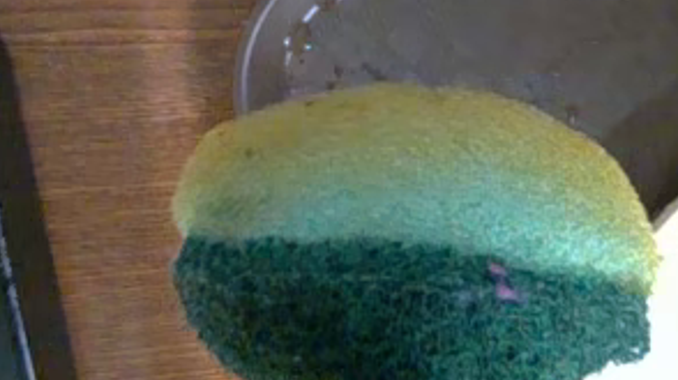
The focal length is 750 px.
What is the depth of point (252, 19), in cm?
22.0
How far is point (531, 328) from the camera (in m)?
0.07
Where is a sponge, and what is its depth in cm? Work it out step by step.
Position in the image: (413, 268)
Opposite edges: (241, 374), (580, 135)
Span in pixels = sqrt((580 - 241)^2 + (374 - 135)^2) = 415 px
Physical span ≈ 4.5 cm
Depth = focal length * physical span / span in pixels = 750 * 4.5 / 415 = 8.1 cm
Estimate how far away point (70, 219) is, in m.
0.24
